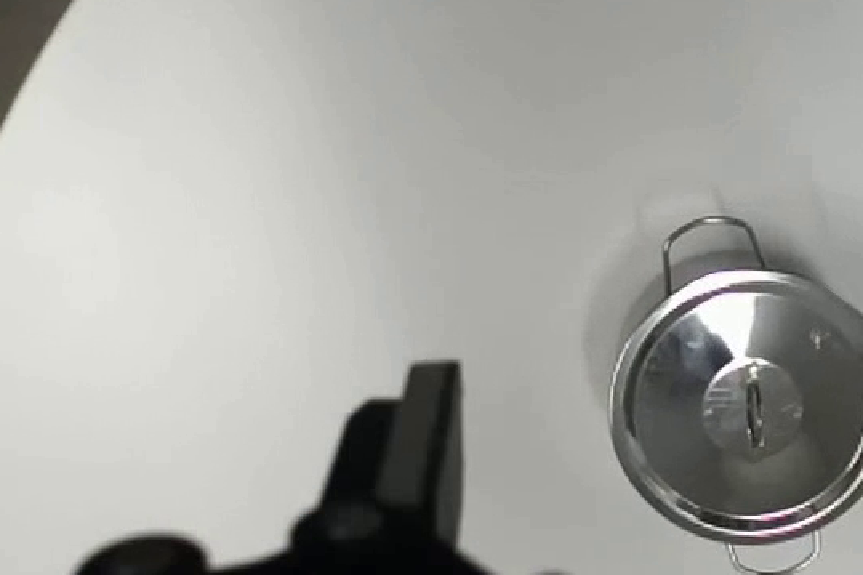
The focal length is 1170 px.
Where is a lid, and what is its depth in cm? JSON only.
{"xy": [678, 414], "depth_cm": 42.3}
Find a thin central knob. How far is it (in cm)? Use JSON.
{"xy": [753, 406], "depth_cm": 41.9}
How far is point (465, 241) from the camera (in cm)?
47.9
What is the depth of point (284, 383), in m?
0.49
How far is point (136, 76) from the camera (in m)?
0.47
